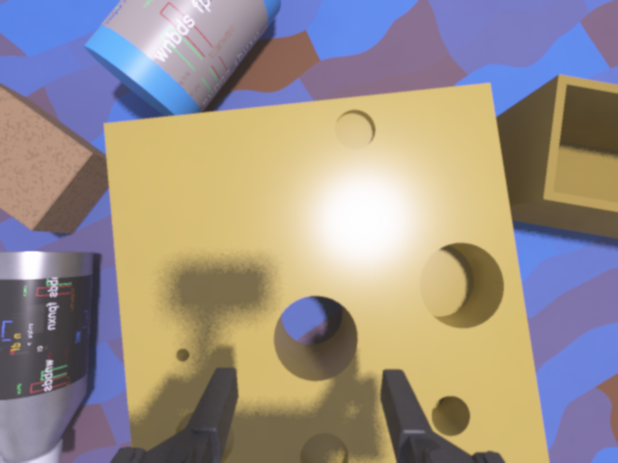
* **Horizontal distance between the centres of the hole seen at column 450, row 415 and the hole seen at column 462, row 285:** 69 mm
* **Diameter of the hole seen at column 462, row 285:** 46 mm
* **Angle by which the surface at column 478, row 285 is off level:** 89 deg
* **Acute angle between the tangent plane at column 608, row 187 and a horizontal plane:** 0 deg
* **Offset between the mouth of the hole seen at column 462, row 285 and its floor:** 30 mm
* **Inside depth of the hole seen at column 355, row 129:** 4 mm
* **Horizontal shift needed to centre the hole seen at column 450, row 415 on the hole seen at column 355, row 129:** 162 mm
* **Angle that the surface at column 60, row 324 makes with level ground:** 60 deg
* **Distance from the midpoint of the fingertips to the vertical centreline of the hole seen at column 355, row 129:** 121 mm
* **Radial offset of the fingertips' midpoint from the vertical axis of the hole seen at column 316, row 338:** 7 mm
